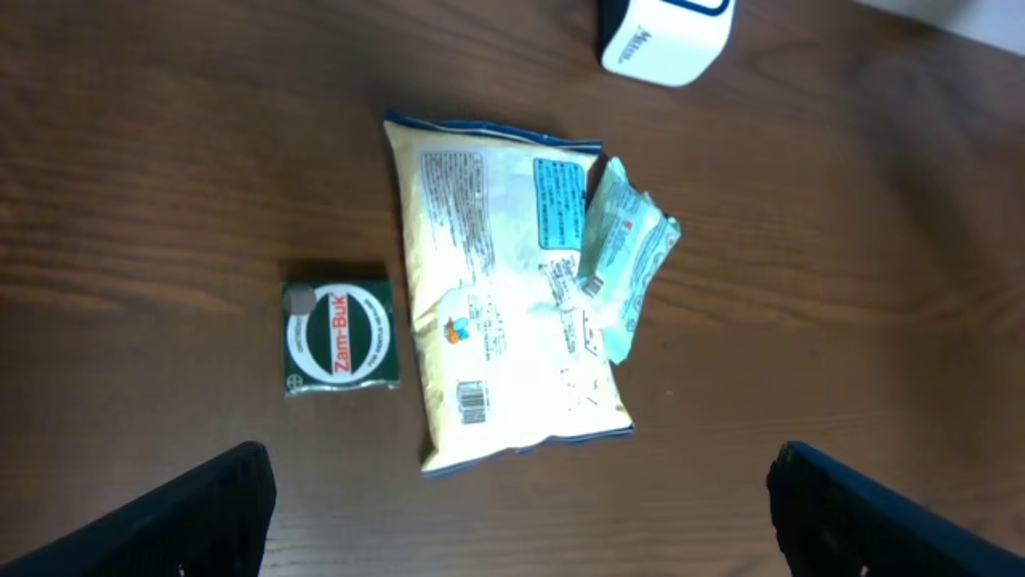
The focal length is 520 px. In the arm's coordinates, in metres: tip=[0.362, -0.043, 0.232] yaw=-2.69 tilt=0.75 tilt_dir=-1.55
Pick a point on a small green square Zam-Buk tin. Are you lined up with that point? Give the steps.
Small green square Zam-Buk tin: pixel (340, 313)
Spot straight below the gripper: (371, 420)
Error right in the image ≈ -0.023 m
Error up in the image ≈ 0.060 m
Image right, in the arm's axes = (cos(yaw), sin(yaw)) = (cos(-2.69), sin(-2.69)) = (-0.900, -0.436)
Image up, in the arm's axes = (-sin(yaw), cos(yaw)) = (0.436, -0.900)
Move = error right × image right + error up × image up = -0.023 × (-0.900, -0.436) + 0.060 × (0.436, -0.900) = (0.047, -0.044) m
New position = tip + move = (0.362, -0.043) + (0.047, -0.044) = (0.409, -0.087) m
Distance to move = √(0.047² + (-0.044)²) = 0.064 m
Lined up (within 0.02 m)? 0.064 ≥ 0.02, so no
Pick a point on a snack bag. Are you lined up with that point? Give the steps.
Snack bag: pixel (492, 178)
Spot straight below the gripper: (371, 420)
Error right in the image ≈ 0.052 m
Error up in the image ≈ 0.136 m
Image right, in the arm's axes = (cos(yaw), sin(yaw)) = (cos(-2.69), sin(-2.69)) = (-0.900, -0.436)
Image up, in the arm's axes = (-sin(yaw), cos(yaw)) = (0.436, -0.900)
Move = error right × image right + error up × image up = 0.052 × (-0.900, -0.436) + 0.136 × (0.436, -0.900) = (0.012, -0.145) m
New position = tip + move = (0.362, -0.043) + (0.012, -0.145) = (0.374, -0.188) m
Distance to move = √(0.012² + (-0.145)²) = 0.145 m
Lined up (within 0.02 m)? 0.145 ≥ 0.02, so no
